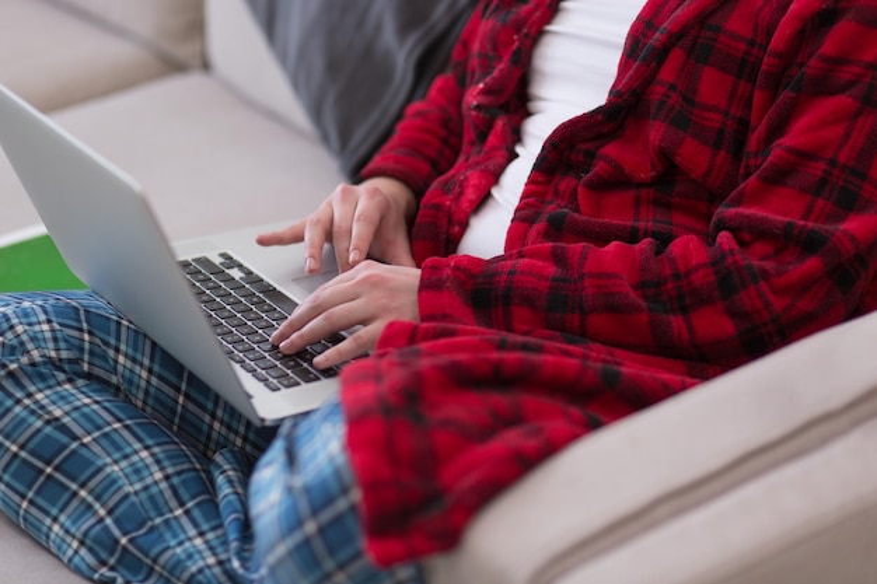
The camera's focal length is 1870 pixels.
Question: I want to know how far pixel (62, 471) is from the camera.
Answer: 5.6 feet

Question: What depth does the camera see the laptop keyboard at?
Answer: 5.9 feet

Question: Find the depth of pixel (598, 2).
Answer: 6.4 feet

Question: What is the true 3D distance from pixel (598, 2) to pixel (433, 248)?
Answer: 1.0 feet

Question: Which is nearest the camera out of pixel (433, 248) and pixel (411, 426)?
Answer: pixel (411, 426)

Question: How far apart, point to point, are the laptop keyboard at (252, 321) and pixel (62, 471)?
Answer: 0.8 feet

